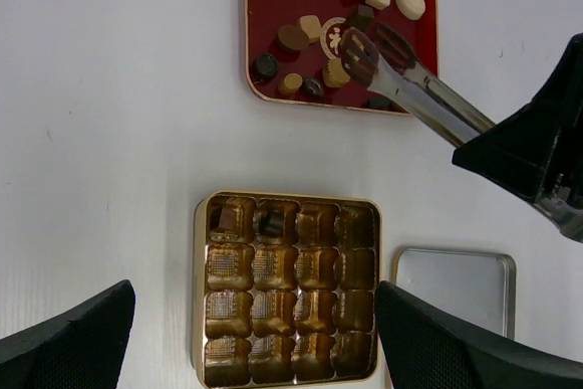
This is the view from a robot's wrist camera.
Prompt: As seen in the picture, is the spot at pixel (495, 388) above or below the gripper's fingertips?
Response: Below.

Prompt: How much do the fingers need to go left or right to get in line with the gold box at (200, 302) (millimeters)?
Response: Left 52mm.

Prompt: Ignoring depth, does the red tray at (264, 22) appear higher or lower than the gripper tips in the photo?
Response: Higher.

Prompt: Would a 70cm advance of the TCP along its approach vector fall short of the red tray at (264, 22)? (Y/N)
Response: N.

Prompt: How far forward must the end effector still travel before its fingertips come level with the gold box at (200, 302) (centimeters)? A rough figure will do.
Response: Roughly 10cm.

